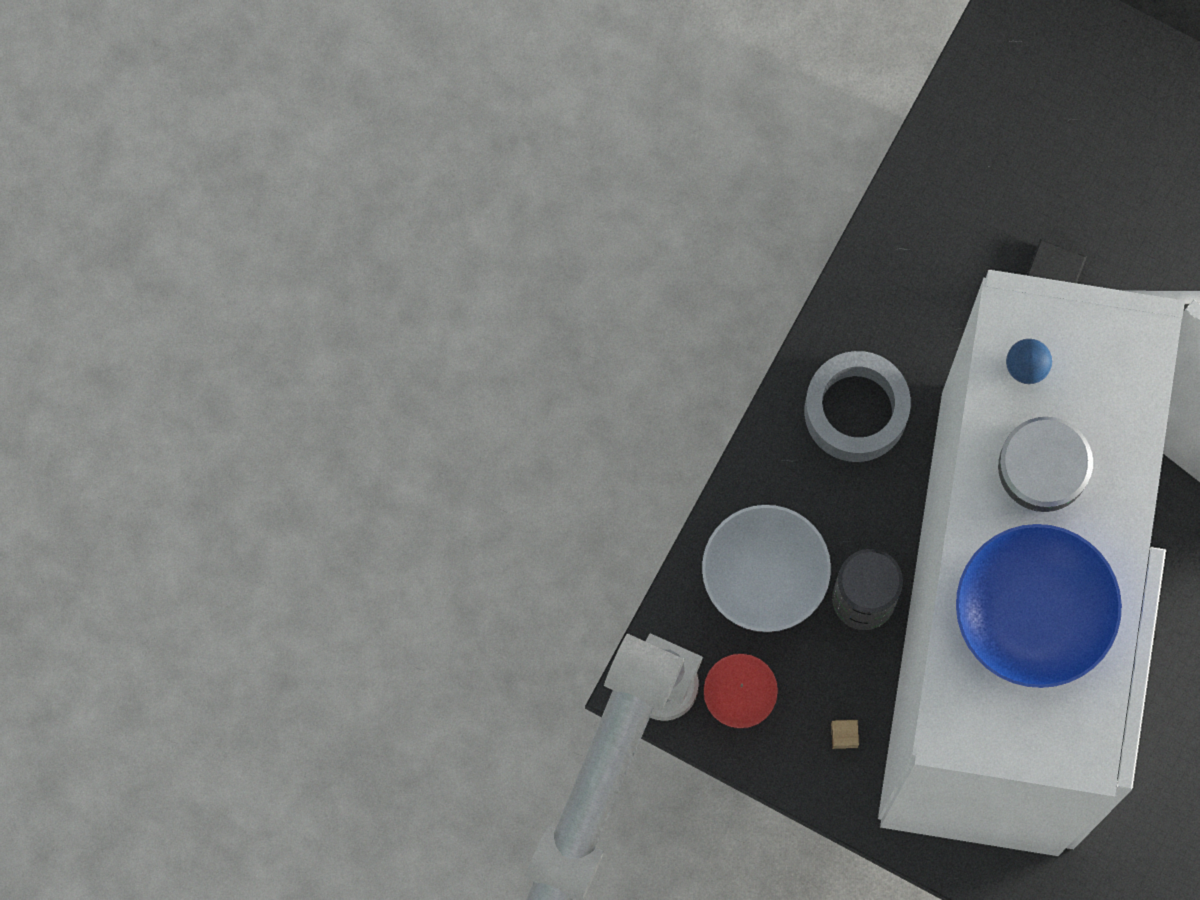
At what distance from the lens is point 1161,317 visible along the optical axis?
4.139m

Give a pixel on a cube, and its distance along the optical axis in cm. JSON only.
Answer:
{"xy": [844, 734], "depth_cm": 456.0}

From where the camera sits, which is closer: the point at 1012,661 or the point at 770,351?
the point at 1012,661

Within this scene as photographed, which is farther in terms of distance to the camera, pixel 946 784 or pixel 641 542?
pixel 641 542

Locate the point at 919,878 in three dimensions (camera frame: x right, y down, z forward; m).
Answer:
(0.329, 0.442, 4.557)

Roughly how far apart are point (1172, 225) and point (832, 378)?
406 mm

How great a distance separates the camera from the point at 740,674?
4.529 m

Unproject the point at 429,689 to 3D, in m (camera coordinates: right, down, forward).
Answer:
(-0.211, 0.297, 5.480)

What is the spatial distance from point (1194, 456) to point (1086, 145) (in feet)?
1.228

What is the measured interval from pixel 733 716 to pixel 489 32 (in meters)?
1.402

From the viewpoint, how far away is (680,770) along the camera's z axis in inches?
214.95

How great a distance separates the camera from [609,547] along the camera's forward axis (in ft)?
18.092

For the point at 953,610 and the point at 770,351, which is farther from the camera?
the point at 770,351

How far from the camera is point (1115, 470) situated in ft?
13.488

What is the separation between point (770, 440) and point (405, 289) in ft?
3.419

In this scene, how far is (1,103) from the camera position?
5.627m

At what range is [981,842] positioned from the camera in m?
4.554

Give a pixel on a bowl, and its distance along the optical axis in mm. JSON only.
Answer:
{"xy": [766, 568], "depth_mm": 4616}

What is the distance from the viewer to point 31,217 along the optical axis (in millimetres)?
5598
